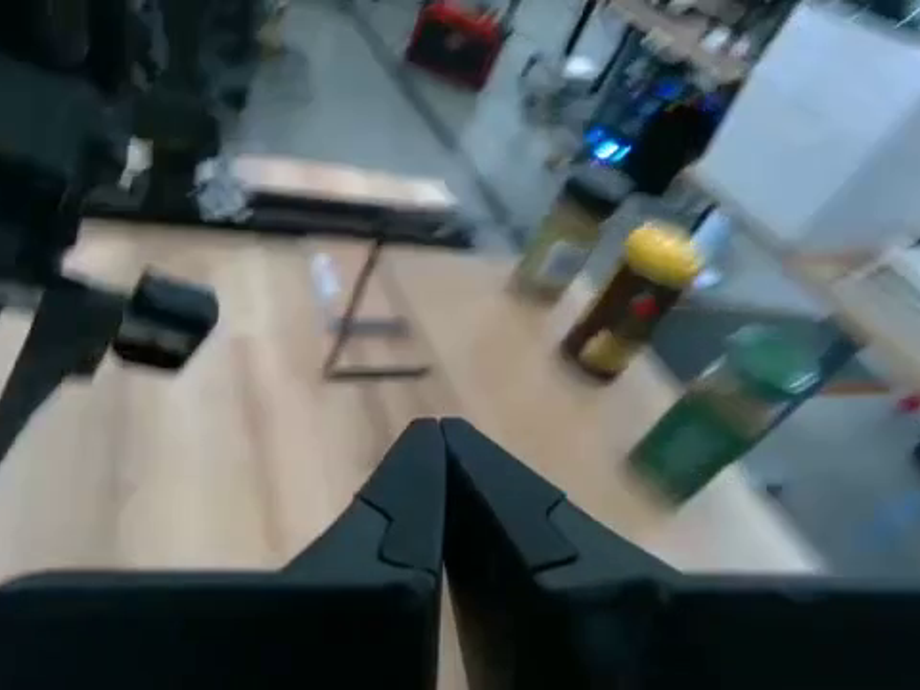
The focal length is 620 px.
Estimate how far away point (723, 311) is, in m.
2.81
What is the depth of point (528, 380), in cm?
42.7
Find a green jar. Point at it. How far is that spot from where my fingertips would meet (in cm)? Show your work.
Where the fingertips would meet: pixel (441, 446), depth: about 10.9 cm
Green jar: pixel (756, 382), depth: about 32.7 cm
Ahead = object depth - fingertip depth = 32.7 - 10.9 = 21.8 cm
Right of the fingertips: about 18.8 cm
Down from the fingertips: about 0.4 cm
Total distance = sqrt(ahead^2 + right^2 + down^2) = sqrt(21.8^2 + 18.8^2 + 0.4^2) = 28.8 cm
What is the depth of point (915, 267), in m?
1.02
